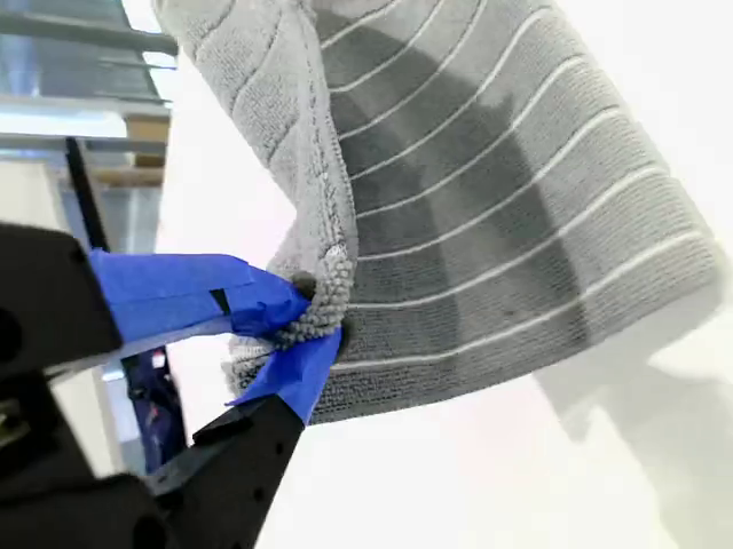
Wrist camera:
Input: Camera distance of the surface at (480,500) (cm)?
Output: 25.5 centimetres
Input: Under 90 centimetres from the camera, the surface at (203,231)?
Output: yes
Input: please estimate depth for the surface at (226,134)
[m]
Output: 0.546 metres
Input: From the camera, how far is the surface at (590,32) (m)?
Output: 0.188 metres
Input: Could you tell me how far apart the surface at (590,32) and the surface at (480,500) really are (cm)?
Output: 21.1 centimetres
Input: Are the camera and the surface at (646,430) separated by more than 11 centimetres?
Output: yes
